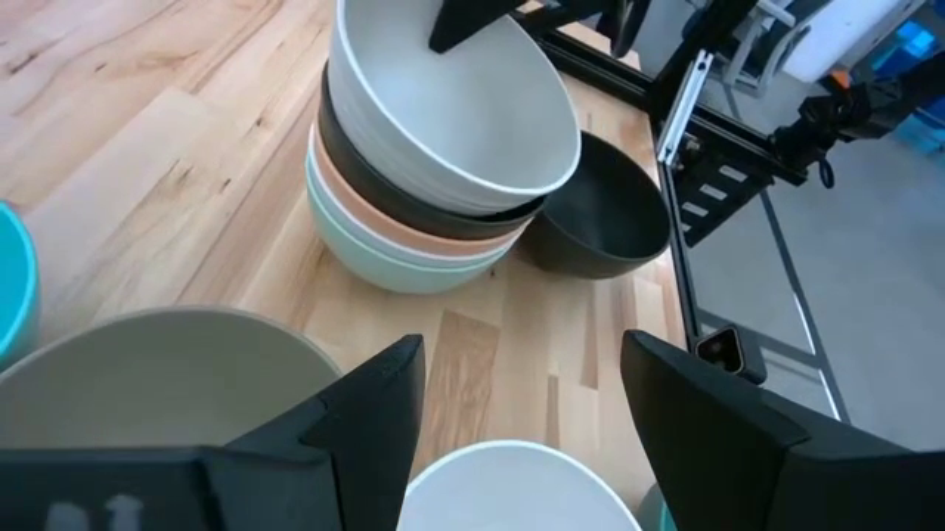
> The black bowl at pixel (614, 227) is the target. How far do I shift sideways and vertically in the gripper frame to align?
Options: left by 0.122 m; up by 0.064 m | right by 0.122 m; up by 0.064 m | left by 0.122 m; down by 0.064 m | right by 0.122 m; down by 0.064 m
right by 0.122 m; down by 0.064 m
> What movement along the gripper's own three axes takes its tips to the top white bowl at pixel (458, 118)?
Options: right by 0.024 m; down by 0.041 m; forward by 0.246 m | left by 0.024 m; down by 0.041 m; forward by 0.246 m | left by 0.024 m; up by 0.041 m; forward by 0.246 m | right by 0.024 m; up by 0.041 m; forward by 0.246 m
left by 0.024 m; up by 0.041 m; forward by 0.246 m
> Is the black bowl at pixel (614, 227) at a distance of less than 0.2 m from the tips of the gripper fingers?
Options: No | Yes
No
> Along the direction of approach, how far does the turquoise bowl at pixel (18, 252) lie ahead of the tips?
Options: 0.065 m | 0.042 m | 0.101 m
0.101 m
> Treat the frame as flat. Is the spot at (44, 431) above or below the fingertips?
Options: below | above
below
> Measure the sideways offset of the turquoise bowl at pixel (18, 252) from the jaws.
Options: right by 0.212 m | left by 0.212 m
left by 0.212 m
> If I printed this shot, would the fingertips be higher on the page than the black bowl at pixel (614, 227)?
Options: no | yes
no
